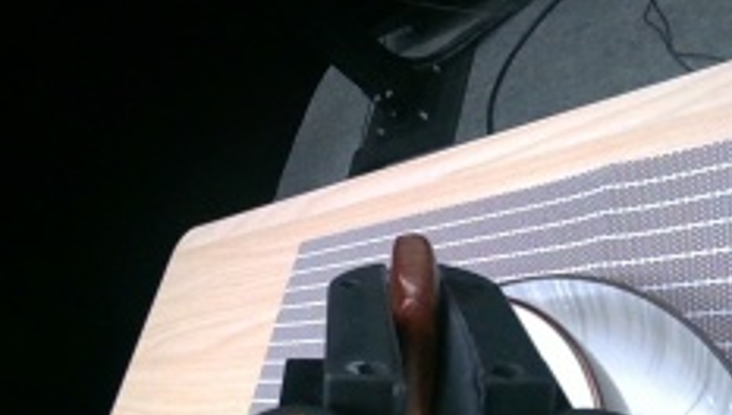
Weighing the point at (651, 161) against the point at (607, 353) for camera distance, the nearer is the point at (607, 353).
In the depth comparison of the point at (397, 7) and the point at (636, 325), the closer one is the point at (636, 325).
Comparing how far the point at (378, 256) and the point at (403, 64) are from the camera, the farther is the point at (403, 64).
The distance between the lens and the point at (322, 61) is 63.7 in.
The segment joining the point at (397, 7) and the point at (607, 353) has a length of 58.2 in.
